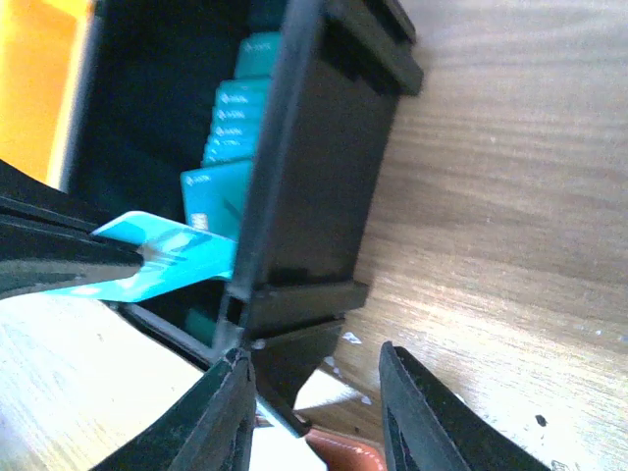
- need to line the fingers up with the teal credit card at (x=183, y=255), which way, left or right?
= left
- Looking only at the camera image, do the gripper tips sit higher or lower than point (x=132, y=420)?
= higher
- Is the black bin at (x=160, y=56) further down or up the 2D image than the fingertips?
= up
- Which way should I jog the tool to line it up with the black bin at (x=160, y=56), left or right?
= left
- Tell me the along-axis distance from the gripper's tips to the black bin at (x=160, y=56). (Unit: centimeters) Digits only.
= 13.3
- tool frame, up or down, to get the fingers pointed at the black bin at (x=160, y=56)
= up
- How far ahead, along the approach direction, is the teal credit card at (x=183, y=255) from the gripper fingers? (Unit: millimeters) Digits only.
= 37
